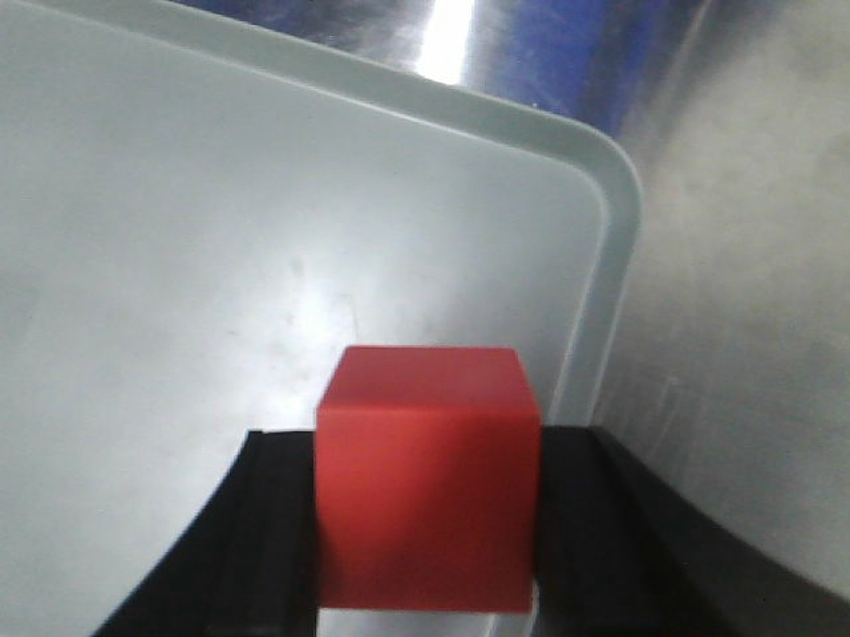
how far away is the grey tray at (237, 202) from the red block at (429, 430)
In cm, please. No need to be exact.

roughly 18 centimeters

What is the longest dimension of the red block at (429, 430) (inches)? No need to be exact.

roughly 2 inches

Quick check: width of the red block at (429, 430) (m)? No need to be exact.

roughly 0.03 meters

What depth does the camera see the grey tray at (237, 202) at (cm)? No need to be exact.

roughly 25 centimeters

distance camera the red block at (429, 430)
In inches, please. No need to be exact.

roughly 4 inches

